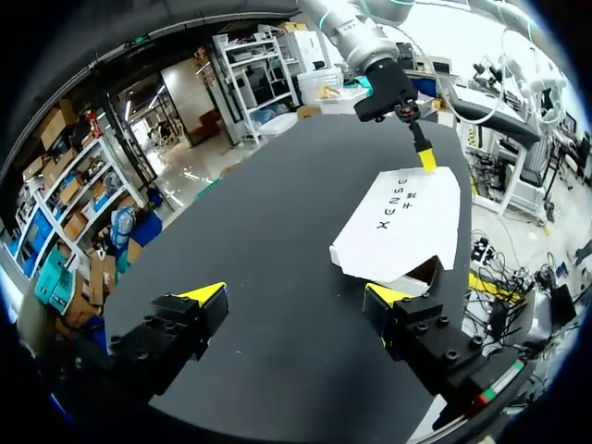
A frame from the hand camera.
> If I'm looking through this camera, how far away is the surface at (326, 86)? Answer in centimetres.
Around 116.2 cm
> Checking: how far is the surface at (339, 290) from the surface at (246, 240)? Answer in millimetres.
Around 200 mm
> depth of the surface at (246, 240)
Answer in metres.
Around 0.361 m
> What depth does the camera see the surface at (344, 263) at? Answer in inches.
Around 8.8 in
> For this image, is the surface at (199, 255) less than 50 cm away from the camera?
Yes
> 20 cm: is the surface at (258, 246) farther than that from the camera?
Yes
